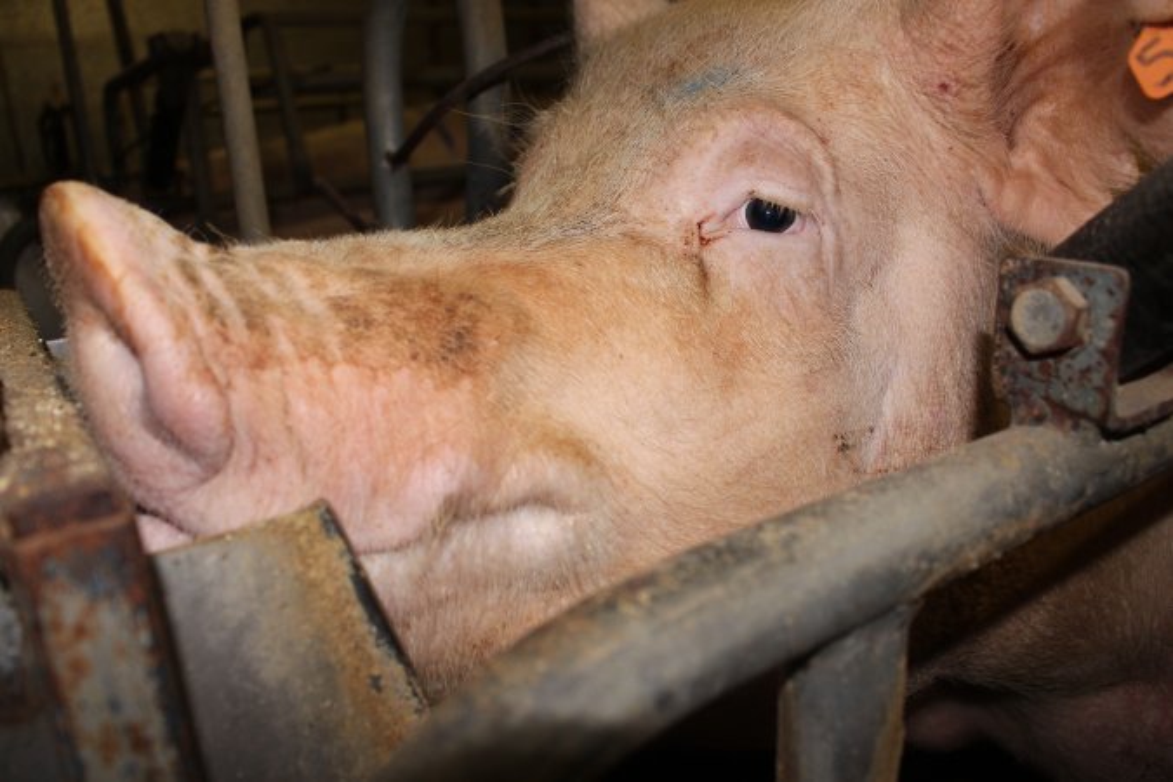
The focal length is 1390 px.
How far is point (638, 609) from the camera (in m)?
0.300
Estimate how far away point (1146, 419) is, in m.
0.382
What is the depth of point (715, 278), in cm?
54.2
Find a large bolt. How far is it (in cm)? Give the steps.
Location: (1048, 317)
Edge pixels: (1015, 337), (1080, 292)
Size in the image = √((1080 − 1015)² + (337 − 292)²) = 79 px
Real size ≈ 2.1 cm
Distance from the camera = focal length × real size ÷ size in the image = 1390 × 2.1 ÷ 79 = 36.9 cm
